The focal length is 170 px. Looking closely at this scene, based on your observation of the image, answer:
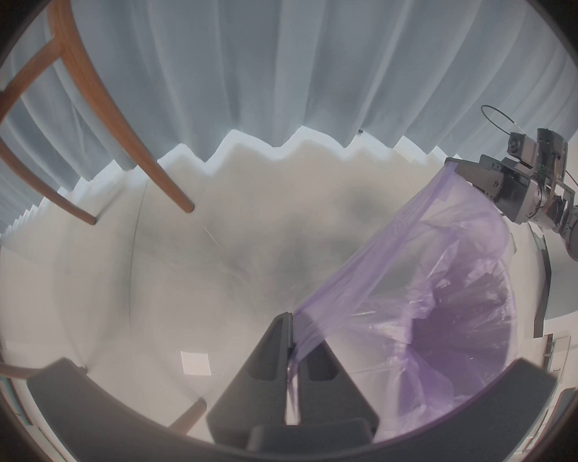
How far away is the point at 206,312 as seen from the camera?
27.3cm

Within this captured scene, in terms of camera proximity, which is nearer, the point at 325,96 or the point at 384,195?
the point at 325,96

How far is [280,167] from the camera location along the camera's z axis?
412 millimetres

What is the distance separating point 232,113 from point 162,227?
1.089ft

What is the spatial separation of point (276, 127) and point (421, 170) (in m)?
0.526

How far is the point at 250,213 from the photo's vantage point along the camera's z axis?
1.170ft

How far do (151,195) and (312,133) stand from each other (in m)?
0.499

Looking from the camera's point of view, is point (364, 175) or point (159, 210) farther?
point (364, 175)

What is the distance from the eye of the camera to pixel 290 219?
361 millimetres

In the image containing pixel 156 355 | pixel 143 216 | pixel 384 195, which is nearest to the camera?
pixel 156 355

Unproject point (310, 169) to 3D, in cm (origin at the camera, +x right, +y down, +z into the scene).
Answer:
(5.7, -16.2, 42.0)

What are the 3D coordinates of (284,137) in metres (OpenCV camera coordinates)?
(-0.012, -0.241, 0.394)

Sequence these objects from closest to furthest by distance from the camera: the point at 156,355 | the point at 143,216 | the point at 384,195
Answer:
the point at 156,355
the point at 143,216
the point at 384,195

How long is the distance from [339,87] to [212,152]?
35.0cm

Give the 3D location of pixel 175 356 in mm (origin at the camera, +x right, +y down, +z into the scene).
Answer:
(-218, 242, 232)

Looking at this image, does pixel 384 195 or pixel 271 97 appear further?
pixel 384 195

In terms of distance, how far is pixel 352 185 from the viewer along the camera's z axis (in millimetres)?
414

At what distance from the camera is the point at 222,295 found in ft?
0.949

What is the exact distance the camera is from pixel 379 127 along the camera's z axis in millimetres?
419

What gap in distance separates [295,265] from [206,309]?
0.635ft

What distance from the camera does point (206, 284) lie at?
0.961ft

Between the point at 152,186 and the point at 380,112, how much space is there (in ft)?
2.209

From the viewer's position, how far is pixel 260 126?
0.363 m
